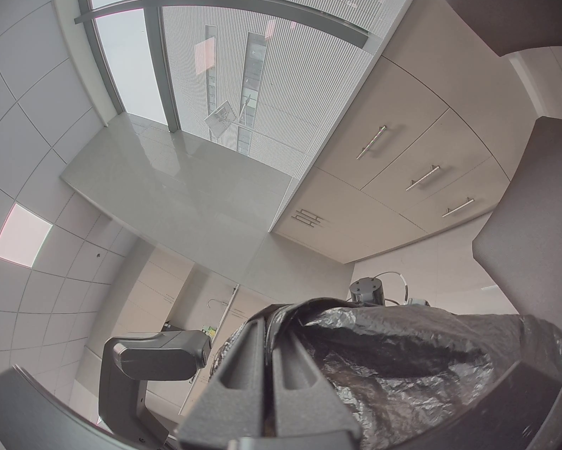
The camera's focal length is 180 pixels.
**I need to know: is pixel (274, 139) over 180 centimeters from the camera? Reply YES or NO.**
NO

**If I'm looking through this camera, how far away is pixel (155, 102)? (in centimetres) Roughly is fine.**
122 centimeters

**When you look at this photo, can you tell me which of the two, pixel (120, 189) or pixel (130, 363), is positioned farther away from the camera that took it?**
pixel (120, 189)

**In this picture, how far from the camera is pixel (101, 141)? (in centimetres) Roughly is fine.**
118 centimeters

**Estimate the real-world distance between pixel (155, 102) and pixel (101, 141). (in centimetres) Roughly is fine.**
67 centimeters

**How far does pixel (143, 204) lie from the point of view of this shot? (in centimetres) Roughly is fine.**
115 centimeters

